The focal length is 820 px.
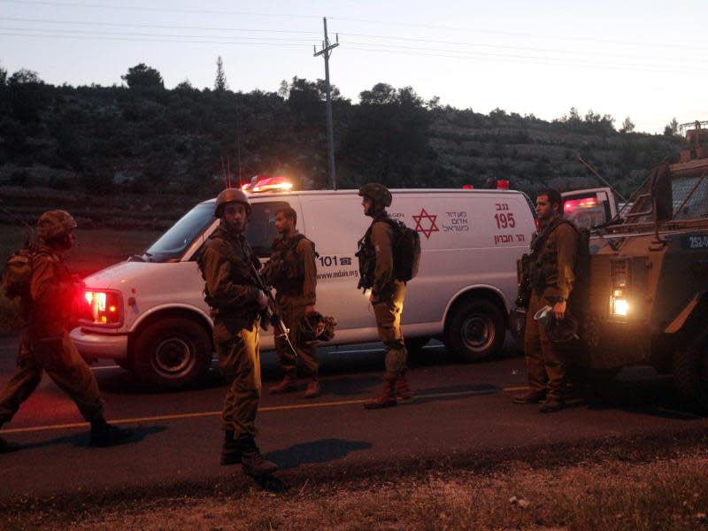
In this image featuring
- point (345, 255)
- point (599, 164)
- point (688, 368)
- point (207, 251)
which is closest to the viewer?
point (207, 251)

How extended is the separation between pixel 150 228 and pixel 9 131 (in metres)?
21.4

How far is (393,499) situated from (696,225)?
4168mm

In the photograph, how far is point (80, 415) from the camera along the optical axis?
779 centimetres

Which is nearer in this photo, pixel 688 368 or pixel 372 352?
pixel 688 368

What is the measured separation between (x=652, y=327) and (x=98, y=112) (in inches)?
2302

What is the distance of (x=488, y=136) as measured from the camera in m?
77.2

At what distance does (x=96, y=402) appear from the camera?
21.4 feet

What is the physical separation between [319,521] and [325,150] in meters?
47.9

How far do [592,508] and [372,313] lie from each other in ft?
17.1

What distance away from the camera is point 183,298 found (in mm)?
8766

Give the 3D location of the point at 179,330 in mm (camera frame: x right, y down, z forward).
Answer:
(-1869, 696, 8781)

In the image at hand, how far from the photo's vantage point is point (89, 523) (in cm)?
484

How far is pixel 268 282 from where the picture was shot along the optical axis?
27.9ft

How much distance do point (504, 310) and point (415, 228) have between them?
63.4 inches

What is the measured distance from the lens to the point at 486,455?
6051mm

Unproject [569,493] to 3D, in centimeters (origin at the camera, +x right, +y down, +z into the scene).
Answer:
(133, 140, 505)

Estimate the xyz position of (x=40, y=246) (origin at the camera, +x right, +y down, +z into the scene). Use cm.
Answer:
(-246, -15, 645)

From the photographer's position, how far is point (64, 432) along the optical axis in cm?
711

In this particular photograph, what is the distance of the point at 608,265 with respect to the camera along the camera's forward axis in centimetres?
701

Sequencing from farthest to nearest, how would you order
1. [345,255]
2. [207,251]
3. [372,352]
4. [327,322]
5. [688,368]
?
[372,352] > [345,255] > [327,322] > [688,368] > [207,251]

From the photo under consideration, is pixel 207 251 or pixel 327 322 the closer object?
pixel 207 251
